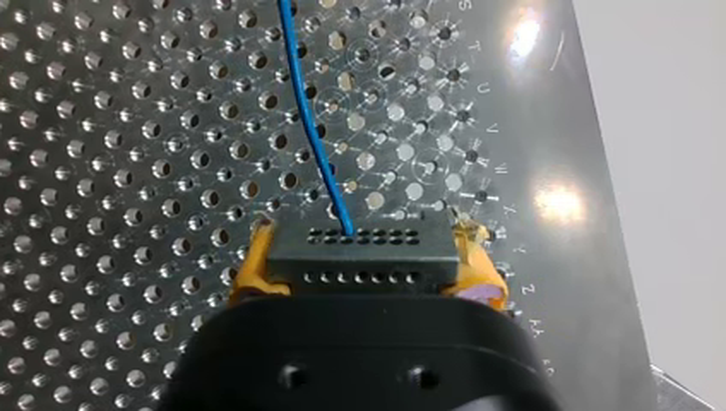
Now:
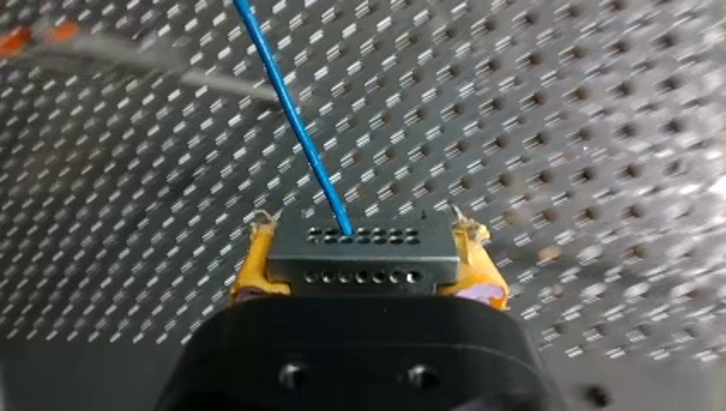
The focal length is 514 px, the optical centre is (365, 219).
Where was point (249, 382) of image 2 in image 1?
on the gripper
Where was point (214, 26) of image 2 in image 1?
out of view
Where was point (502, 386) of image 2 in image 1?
on the gripper
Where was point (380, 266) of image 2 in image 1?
moved
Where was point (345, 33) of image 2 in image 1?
out of view
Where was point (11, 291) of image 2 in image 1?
out of view
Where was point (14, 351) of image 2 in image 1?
out of view
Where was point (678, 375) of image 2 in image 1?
out of view
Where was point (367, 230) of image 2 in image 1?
on the gripper
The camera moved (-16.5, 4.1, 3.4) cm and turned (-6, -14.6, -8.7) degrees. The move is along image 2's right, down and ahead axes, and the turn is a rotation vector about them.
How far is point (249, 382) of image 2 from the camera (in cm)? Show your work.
In image 1: it moves with the camera, so can't triangulate
Depth by eye ≈ 7.1 cm
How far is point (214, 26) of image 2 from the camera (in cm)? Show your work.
In image 1: out of view, so can't triangulate
Depth by eye ≈ 32.5 cm
